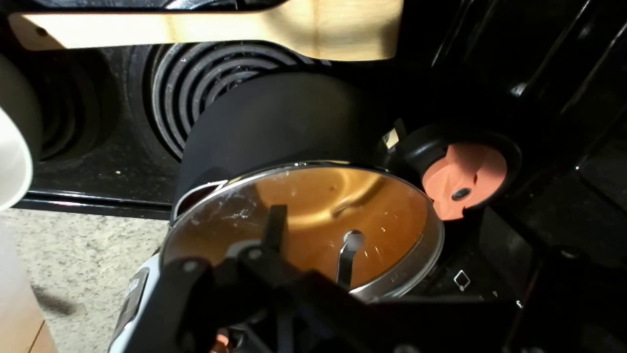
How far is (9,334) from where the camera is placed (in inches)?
40.37

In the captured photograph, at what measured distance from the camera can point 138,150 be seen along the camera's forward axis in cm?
37.4

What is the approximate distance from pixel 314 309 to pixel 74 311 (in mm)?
709

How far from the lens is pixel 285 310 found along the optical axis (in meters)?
0.093

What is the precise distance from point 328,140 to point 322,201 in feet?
0.658

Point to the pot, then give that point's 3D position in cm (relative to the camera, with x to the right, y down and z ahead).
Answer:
(274, 122), at (-2.9, -3.8, 24.7)

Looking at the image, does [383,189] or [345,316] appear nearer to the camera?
[345,316]

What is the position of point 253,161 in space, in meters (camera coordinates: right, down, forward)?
(-0.039, -0.010, 0.222)

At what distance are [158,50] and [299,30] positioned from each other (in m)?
0.122

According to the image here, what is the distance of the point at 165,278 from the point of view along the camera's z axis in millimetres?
102

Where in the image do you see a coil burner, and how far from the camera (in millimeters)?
(194, 86), 326 millimeters

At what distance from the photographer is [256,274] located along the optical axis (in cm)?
10.5

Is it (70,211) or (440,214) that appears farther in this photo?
(70,211)

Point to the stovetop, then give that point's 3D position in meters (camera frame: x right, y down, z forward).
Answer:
(122, 183), at (-0.215, 0.006, 0.399)

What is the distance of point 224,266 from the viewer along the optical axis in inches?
4.56

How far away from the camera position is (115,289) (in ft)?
1.947

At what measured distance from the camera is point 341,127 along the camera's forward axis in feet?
0.818

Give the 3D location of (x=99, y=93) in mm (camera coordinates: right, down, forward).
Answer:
(-199, -77, 331)

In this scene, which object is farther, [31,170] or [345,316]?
[31,170]

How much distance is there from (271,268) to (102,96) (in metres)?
0.308
